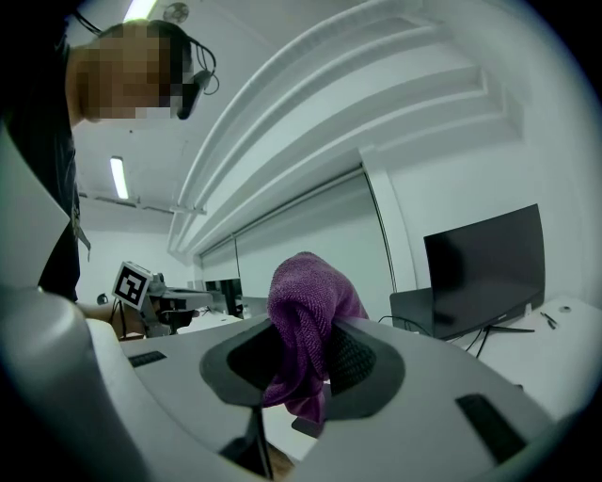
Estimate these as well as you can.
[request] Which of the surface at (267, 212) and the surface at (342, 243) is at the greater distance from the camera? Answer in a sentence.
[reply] That would be the surface at (267, 212).
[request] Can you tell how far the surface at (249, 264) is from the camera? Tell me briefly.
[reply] 163.3 cm from the camera.
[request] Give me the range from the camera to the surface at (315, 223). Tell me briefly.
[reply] Estimated at 111.6 cm.
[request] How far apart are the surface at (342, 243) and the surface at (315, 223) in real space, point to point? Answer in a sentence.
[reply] I get 27.5 cm.
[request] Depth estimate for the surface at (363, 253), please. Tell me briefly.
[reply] Approximately 89.2 cm.
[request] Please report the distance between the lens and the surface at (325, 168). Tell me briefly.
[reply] Estimated at 89.2 cm.
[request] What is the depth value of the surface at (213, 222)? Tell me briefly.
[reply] Depth: 176.6 cm.
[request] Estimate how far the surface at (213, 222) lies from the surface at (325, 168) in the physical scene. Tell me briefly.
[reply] Best guess: 167.9 cm.
